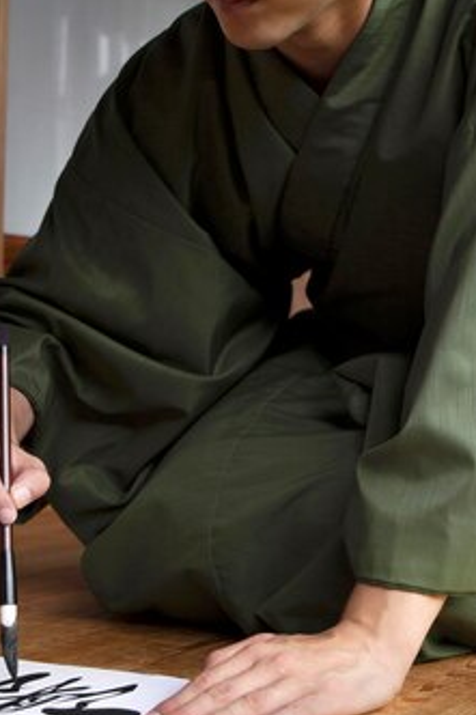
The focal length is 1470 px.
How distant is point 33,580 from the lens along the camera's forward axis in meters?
2.47

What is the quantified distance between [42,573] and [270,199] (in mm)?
942

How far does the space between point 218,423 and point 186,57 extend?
0.51 m

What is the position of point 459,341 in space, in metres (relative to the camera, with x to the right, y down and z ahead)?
(0.22, -0.02, 1.49)

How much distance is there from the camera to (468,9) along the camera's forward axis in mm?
1760

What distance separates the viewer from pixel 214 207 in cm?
200

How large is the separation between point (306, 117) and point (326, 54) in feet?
0.28

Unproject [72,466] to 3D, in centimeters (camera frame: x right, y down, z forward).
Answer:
(-22, 14, 198)

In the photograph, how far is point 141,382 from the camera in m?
1.97

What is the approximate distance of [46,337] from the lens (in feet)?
6.46

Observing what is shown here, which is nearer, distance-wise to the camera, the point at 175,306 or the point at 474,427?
the point at 474,427

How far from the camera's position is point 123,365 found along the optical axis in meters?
1.96

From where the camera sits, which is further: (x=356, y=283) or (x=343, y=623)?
(x=356, y=283)

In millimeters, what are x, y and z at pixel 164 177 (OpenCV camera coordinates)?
(-102, -250, 2034)

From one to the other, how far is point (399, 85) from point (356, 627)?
2.32 ft

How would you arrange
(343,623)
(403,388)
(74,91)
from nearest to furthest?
(343,623) → (403,388) → (74,91)

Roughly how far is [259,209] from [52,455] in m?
0.43

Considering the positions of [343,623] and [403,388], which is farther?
[403,388]

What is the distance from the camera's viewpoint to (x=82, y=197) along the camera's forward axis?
2.06 metres

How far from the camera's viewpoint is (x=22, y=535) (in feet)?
10.9

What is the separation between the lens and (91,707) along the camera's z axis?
1428 mm

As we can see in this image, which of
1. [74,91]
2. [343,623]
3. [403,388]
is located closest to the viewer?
[343,623]

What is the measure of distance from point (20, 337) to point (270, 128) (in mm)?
430
